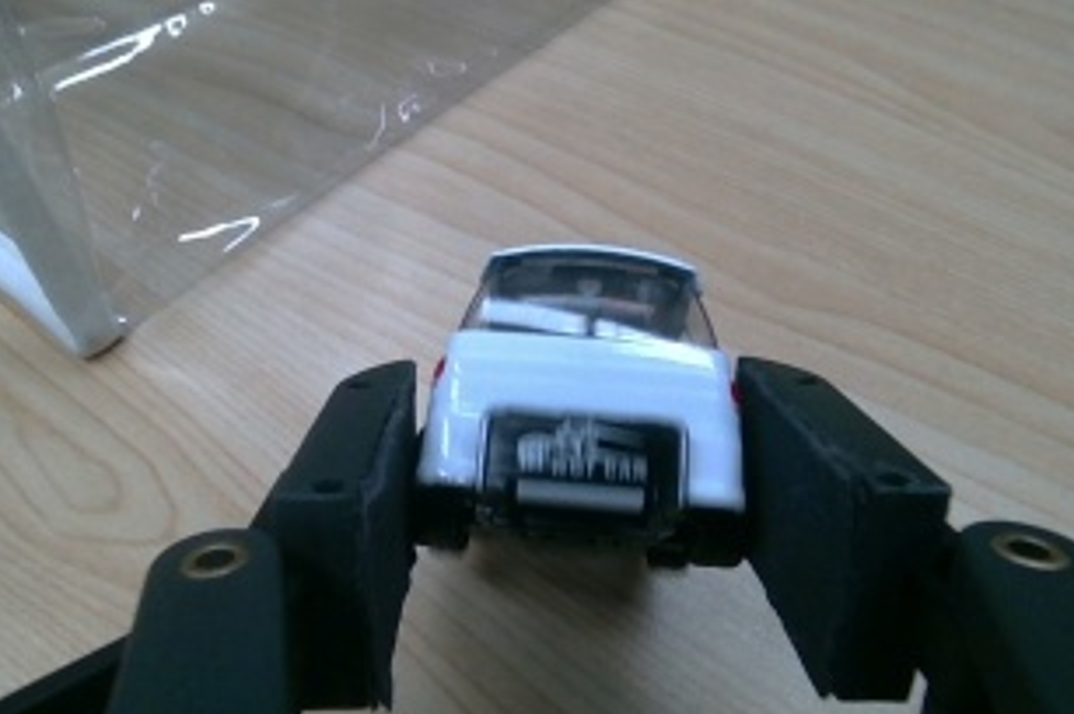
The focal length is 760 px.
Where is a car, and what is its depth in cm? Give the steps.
Pixel: (582, 418)
Edge pixels: (431, 389), (737, 414)
Span in pixels = √((737 - 431)² + (414 - 389)²) = 307 px
Real span ≈ 3.8 cm
Depth = focal length × real span / span in pixels = 760 × 3.8 / 307 = 9.4 cm
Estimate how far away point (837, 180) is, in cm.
20.9
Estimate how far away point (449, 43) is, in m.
0.24
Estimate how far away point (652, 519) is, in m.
0.09
